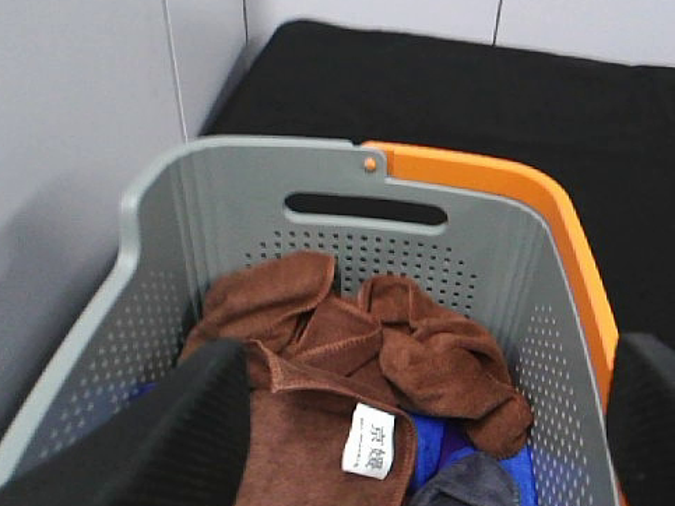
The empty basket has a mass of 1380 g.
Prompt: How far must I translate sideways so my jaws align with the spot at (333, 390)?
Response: Left: 4.5 cm

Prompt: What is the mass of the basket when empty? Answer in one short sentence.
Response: The empty basket has a mass of 1380 g.

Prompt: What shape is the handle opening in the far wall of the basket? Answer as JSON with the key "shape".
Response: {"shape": "elongated slot with rounded ends"}

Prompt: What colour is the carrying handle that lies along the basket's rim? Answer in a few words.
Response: Bright orange

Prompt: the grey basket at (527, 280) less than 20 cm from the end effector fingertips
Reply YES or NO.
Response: NO

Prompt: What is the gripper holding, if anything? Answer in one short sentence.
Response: The gripper is not holding anything.

